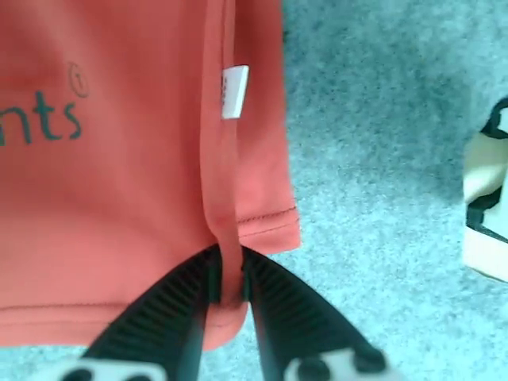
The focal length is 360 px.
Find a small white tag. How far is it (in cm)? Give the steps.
Pixel: (234, 82)
Opposite edges: (235, 66), (235, 118)
Apparent size = 118 - 66 = 52 px
Physical size ≈ 1.7 cm
Depth = focal length · physical size / apparent size = 360 · 1.7 / 52 = 11.8 cm
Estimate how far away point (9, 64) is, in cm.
11.7
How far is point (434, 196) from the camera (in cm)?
18.5
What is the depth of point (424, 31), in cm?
15.3
